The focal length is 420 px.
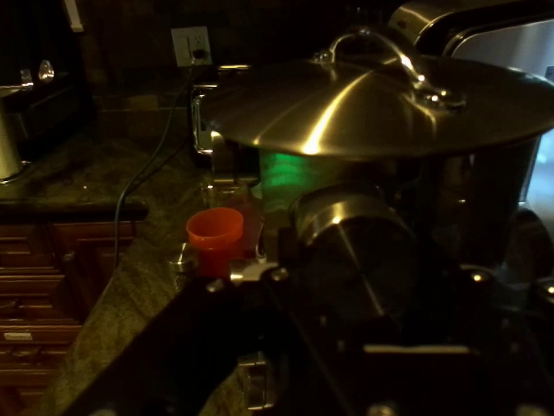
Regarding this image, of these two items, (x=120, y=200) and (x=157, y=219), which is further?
(x=120, y=200)

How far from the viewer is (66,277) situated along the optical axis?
1.008 metres

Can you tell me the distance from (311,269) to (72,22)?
1.455m

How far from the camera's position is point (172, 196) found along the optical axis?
868 millimetres

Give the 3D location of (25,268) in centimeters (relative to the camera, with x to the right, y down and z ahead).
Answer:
(-59.5, 14.3, 99.9)

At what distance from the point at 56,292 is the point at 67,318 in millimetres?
87

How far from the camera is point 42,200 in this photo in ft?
2.952

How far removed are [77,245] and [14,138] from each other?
33.2 centimetres

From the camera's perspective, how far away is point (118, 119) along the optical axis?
53.22 inches

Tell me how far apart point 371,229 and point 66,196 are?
35.59 inches

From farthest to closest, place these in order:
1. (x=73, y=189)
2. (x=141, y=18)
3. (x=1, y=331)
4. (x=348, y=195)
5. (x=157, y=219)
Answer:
(x=141, y=18), (x=1, y=331), (x=73, y=189), (x=157, y=219), (x=348, y=195)

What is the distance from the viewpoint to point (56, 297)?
3.418 feet

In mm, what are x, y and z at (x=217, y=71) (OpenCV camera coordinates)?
(-147, -334, 1040)

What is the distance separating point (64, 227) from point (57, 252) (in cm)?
7.6

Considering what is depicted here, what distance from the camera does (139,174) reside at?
95.0 cm

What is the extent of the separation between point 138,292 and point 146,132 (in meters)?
0.725

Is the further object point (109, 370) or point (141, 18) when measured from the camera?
point (141, 18)

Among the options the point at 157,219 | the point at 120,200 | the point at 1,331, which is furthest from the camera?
the point at 1,331

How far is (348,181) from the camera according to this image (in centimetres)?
16.6

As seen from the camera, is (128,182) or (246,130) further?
(128,182)

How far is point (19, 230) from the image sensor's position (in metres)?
0.942

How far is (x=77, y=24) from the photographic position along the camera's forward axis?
1.311m

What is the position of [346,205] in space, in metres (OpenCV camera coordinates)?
(0.025, -0.001, 0.150)
